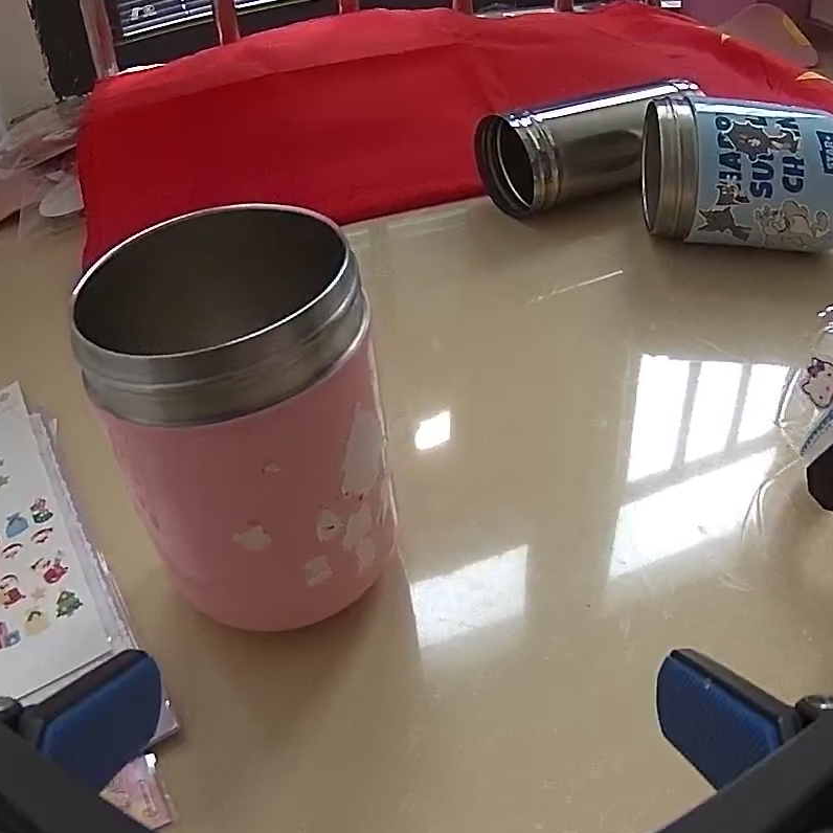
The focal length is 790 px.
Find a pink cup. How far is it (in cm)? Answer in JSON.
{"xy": [295, 547], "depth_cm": 21.3}
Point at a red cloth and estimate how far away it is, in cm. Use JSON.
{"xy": [347, 117], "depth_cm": 52.3}
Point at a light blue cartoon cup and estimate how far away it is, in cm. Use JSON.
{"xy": [742, 174], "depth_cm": 34.9}
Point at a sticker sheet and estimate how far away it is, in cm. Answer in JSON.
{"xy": [4, 580], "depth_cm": 27.2}
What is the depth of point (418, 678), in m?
0.237
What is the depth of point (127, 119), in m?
0.521
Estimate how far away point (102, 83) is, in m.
0.657
